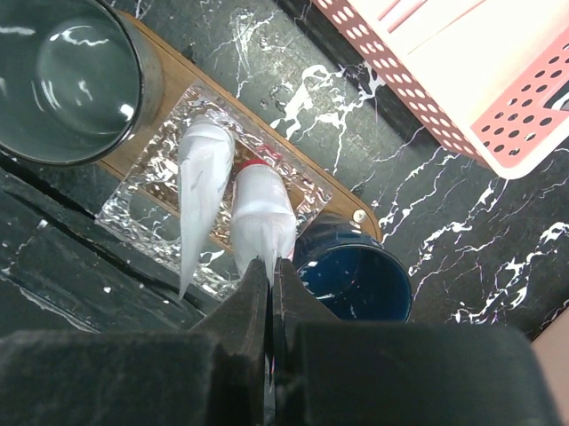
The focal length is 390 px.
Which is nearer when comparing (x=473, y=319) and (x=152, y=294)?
(x=152, y=294)

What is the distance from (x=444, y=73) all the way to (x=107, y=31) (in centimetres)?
25.8

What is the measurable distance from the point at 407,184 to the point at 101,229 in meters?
0.273

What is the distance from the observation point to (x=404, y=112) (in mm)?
331

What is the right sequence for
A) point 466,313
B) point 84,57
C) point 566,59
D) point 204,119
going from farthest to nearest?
1. point 466,313
2. point 566,59
3. point 84,57
4. point 204,119

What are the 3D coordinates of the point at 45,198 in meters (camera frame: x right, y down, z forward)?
(-0.196, -0.012, 0.310)

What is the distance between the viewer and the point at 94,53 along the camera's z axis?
0.834 ft

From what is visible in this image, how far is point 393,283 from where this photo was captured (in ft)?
0.875

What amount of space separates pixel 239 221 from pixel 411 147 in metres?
0.228

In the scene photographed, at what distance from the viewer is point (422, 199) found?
35.7cm

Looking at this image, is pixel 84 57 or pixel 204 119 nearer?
pixel 204 119

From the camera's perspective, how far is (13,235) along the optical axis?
1.032 ft

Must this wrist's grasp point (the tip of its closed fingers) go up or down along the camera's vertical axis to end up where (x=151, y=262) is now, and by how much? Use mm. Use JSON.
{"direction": "down", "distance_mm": 26}

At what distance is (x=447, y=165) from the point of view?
1.151 feet

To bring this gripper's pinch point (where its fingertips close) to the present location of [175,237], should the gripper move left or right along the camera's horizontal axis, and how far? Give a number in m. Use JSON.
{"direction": "left", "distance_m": 0.053}

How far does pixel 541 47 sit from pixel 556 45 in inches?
0.41

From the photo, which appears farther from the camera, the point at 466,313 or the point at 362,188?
the point at 466,313

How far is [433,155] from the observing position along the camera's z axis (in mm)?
346

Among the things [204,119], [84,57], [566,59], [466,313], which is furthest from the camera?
[466,313]

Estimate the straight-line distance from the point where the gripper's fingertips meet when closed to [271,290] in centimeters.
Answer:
4.1

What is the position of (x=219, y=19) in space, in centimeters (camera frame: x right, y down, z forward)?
(-4.9, -14.6, 28.8)

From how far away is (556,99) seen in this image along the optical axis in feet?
1.142

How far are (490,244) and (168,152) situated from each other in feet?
1.066

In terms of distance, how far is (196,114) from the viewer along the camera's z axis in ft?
0.665

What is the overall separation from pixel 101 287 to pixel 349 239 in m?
0.231

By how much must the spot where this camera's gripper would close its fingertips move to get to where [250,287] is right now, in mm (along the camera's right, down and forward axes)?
(1, 2, -42)

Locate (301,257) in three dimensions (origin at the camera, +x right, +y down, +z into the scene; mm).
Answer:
(11, 28, 243)
